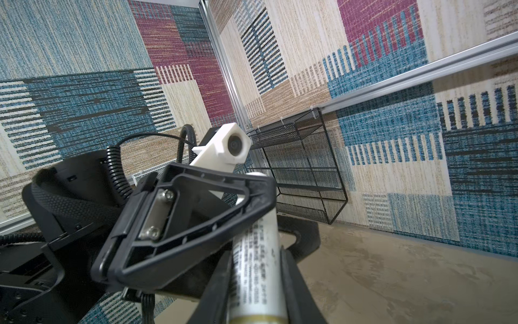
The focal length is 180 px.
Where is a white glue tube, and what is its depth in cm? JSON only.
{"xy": [256, 298], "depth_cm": 6.2}
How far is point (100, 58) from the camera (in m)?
0.576
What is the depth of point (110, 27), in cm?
59.8
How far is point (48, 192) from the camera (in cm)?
14.0
